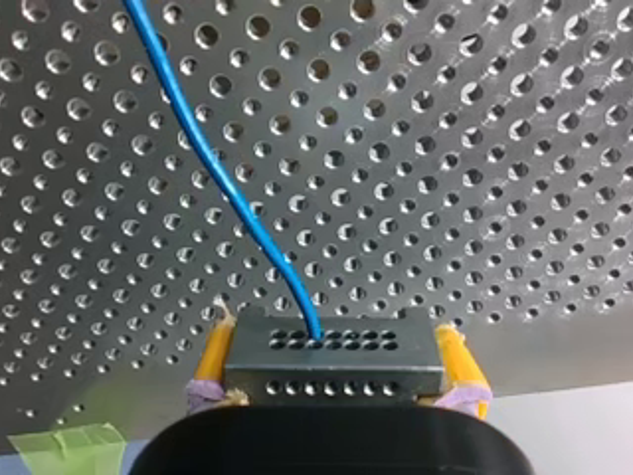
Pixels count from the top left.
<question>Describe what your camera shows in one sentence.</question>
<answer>A blue cable runs across a metal surface full of round holes to a dark grey perforated piece near the bottom, with yellow-orange parts on either side of it and a piece of green tape at the lower left.</answer>
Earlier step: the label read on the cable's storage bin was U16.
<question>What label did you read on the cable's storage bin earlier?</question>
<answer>The label on the storage bin was U16.</answer>
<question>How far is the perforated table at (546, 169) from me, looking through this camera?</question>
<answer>27 cm.</answer>
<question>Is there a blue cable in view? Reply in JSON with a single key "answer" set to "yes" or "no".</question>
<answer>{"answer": "yes"}</answer>
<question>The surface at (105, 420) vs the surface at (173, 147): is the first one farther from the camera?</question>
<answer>Yes.</answer>
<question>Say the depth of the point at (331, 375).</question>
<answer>11 cm.</answer>
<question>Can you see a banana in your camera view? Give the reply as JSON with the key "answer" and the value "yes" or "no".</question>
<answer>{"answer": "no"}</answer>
